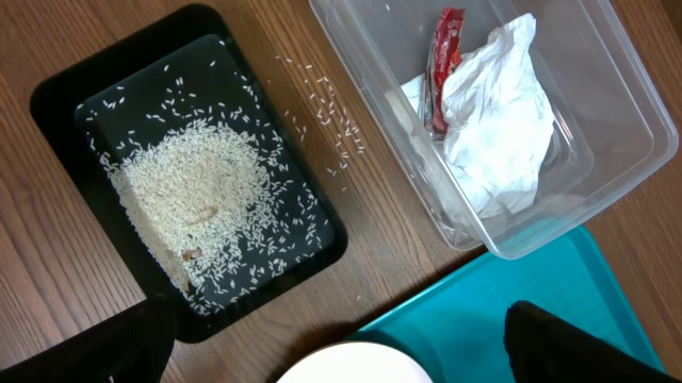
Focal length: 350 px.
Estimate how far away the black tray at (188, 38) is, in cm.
33.6
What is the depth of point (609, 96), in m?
0.311
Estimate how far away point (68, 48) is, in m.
0.327
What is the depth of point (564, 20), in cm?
31.7
